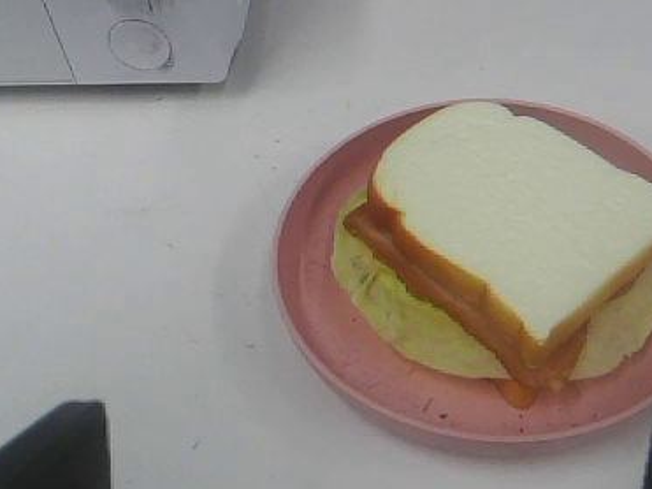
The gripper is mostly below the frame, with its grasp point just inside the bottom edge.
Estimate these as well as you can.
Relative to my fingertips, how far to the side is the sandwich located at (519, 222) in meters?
Right by 0.071 metres
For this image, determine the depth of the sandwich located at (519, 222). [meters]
About 0.400 metres
